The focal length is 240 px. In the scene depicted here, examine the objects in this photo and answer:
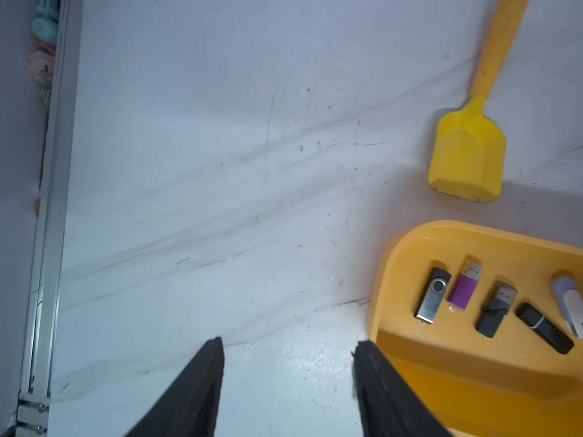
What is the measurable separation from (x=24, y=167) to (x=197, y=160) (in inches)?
10.86

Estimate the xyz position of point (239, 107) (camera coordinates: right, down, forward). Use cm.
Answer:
(-6.1, -12.2, 28.9)

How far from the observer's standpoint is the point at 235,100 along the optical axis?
290 mm

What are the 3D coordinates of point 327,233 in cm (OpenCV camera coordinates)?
(4.1, 1.5, 28.0)

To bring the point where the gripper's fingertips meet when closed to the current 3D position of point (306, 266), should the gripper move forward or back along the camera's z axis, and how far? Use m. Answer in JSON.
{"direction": "forward", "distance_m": 0.187}

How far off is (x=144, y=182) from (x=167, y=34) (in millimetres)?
172

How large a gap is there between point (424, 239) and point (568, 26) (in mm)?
247

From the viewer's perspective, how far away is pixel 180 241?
0.30m

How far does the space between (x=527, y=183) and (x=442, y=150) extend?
0.316 ft

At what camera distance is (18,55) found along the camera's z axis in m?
0.33

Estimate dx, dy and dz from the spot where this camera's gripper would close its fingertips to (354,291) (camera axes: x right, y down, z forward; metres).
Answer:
(0.071, 0.028, 0.182)

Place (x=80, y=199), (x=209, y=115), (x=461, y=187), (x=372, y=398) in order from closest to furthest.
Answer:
(x=372, y=398)
(x=461, y=187)
(x=209, y=115)
(x=80, y=199)

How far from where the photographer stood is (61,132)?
32.8 centimetres

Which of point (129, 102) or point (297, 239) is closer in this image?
point (297, 239)

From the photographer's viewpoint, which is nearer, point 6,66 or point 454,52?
point 454,52

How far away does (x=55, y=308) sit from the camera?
0.33m

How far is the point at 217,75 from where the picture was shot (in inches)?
11.47

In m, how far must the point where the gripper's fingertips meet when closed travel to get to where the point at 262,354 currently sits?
0.22

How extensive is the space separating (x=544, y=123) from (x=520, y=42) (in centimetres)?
8.3

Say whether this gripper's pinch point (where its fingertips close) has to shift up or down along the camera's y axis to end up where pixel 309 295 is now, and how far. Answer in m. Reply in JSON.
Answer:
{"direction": "down", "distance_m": 0.034}

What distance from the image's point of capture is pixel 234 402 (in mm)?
297

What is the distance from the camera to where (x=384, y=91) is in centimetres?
26.9

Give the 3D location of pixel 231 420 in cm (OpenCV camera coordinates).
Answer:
(-7.2, 22.7, 29.8)

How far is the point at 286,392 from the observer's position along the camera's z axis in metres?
0.29

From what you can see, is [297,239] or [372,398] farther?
[297,239]

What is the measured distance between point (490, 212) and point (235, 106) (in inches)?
11.89

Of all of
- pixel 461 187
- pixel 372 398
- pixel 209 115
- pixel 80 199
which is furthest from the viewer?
pixel 80 199
